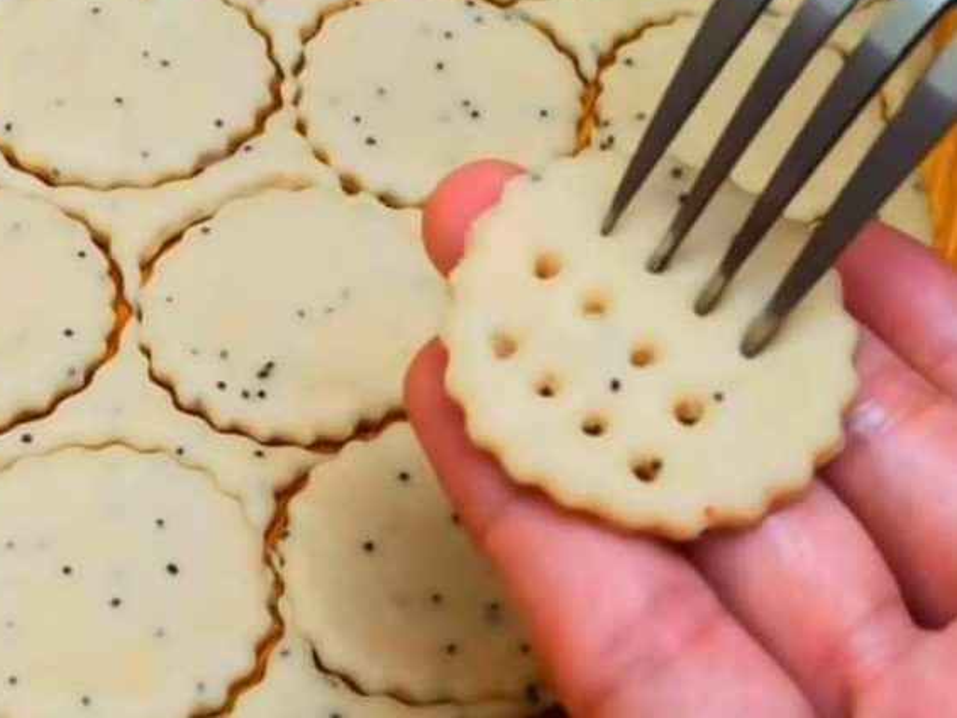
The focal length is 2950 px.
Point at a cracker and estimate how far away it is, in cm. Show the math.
Position in the image: (639, 358)
Endpoints: (463, 263), (829, 456)
Size in the image = √((829 - 463)² + (456 - 263)²) = 414 px
Physical size ≈ 4.4 cm
Depth = focal length · physical size / size in the image = 2950 · 4.4 / 414 = 31.4 cm
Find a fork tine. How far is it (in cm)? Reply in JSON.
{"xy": [832, 119], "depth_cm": 30.6}
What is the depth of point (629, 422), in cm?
31.2
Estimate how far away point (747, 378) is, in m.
0.315
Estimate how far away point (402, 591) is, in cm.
33.5
